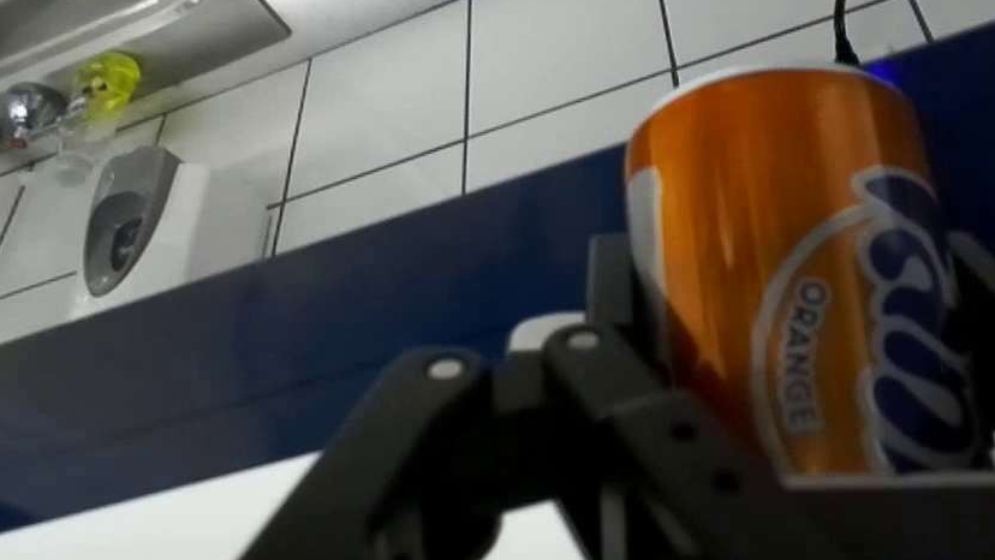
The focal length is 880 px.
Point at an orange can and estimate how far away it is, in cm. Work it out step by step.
Pixel: (772, 185)
Edge pixels: (649, 301), (945, 254)
Apparent size = sqrt((945 - 649)^2 + (301 - 254)^2) = 300 px
Physical size: about 4.9 cm
Depth = focal length * physical size / apparent size = 880 * 4.9 / 300 = 14.4 cm
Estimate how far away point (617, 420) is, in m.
0.098
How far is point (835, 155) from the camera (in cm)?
14.3
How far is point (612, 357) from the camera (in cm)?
11.9
